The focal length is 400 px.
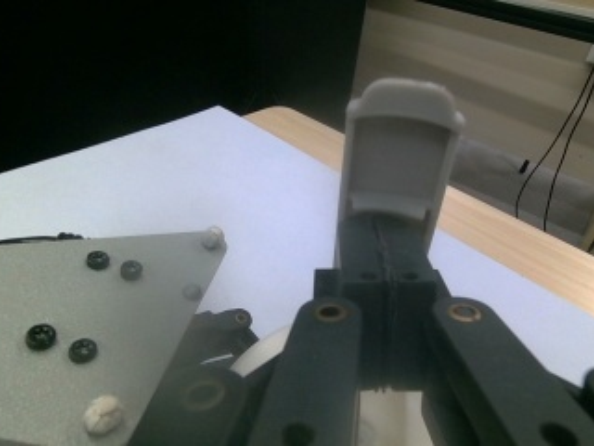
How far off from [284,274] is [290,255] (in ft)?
0.066

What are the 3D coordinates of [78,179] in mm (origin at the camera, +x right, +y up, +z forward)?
(-199, 40, 390)

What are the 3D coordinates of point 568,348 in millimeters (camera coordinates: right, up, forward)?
(181, -84, 251)

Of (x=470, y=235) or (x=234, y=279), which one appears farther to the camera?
(x=470, y=235)

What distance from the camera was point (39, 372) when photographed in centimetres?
7.3

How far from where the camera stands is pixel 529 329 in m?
0.262

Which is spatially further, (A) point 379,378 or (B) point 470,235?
(B) point 470,235

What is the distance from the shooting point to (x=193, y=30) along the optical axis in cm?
82.7

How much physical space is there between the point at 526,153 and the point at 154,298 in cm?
145.5

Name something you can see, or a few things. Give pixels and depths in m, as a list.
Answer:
- white table (129, 183): 0.387 m

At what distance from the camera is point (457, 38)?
125.5cm

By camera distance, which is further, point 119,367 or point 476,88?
point 476,88

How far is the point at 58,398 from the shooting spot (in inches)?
2.79

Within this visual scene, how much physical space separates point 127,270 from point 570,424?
3.34 inches

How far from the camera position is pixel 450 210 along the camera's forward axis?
0.399m

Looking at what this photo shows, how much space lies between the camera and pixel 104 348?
8.0 cm

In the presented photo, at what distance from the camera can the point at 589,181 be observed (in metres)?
1.206
